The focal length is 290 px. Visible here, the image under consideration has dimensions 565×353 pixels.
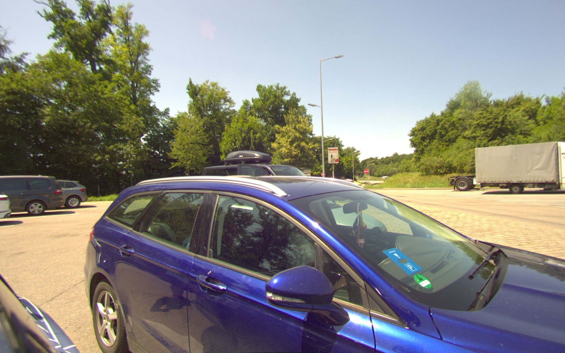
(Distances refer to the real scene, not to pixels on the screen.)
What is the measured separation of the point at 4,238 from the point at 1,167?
17.7 meters

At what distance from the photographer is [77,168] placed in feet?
89.3

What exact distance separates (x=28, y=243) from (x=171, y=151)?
32196mm

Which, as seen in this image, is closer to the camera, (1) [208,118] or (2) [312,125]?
(2) [312,125]

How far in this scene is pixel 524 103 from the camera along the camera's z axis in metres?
38.7

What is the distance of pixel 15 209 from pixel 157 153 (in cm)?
3073

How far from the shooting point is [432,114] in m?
47.8

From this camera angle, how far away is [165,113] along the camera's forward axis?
4262 cm

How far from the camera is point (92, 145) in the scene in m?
26.2

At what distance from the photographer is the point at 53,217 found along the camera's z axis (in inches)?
486

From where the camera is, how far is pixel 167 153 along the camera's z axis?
1474 inches

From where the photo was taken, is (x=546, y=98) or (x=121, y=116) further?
(x=546, y=98)

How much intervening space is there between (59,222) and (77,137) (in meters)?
19.1

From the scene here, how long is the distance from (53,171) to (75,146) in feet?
12.7

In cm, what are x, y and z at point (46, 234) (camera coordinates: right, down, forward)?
(-652, 160, 825)

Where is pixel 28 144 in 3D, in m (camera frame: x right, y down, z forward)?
(-19.40, -2.31, 22.82)

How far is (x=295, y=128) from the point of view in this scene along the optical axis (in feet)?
80.7

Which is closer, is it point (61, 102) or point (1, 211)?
point (1, 211)

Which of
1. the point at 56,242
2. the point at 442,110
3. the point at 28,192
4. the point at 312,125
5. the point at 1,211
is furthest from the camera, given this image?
the point at 442,110

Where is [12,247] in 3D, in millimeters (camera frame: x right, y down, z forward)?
(-5990, 1570, 6618)

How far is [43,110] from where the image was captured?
23.4 metres

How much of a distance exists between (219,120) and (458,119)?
39.0 meters

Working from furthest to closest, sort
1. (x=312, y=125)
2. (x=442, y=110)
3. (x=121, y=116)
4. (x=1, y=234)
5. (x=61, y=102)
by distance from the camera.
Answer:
(x=442, y=110) → (x=121, y=116) → (x=61, y=102) → (x=312, y=125) → (x=1, y=234)
